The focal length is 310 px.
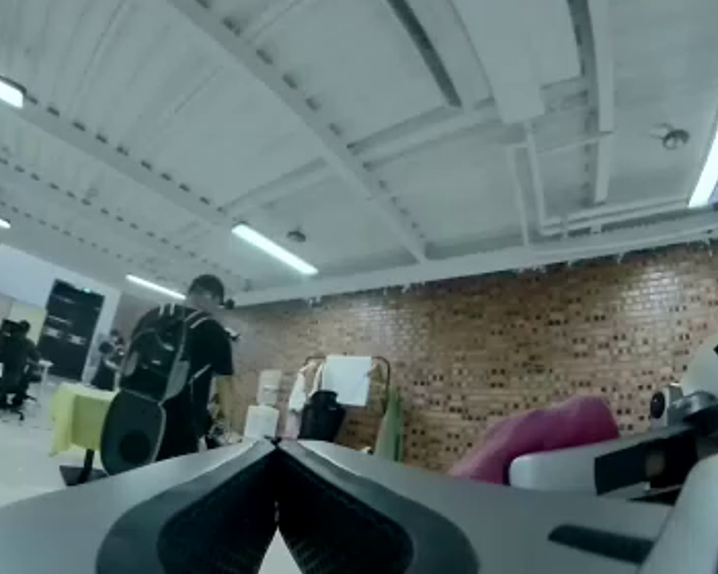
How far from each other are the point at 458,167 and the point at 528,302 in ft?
4.707

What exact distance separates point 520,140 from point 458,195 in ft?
3.374

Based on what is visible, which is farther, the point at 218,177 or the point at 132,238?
the point at 132,238

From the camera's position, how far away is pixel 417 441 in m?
2.972

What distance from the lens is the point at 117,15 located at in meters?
1.125

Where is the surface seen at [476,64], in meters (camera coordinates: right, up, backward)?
(0.669, 1.125, -1.433)

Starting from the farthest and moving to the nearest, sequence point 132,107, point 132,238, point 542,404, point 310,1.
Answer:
point 132,238 → point 542,404 → point 132,107 → point 310,1

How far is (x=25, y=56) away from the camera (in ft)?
3.565

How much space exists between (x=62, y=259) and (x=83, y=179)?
2328 mm

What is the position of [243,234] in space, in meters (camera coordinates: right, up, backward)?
(-1.104, 0.519, -2.828)

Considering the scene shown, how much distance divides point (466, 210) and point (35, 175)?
16.342 feet

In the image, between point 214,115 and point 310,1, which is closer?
point 310,1

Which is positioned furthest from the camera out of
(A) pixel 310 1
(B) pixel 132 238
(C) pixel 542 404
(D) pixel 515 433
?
(B) pixel 132 238

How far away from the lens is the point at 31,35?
98.1 centimetres

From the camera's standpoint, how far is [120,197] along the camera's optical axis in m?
2.919

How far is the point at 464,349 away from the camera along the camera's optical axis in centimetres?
311.4

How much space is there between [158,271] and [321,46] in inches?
194.80

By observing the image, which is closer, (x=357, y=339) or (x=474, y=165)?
(x=474, y=165)

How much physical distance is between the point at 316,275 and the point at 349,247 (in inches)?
33.28

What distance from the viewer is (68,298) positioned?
4068mm

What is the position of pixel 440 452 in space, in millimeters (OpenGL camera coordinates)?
(827, -1548, -2835)

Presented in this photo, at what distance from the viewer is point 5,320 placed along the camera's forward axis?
198.5 cm

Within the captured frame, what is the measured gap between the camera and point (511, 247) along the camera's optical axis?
3.290 meters
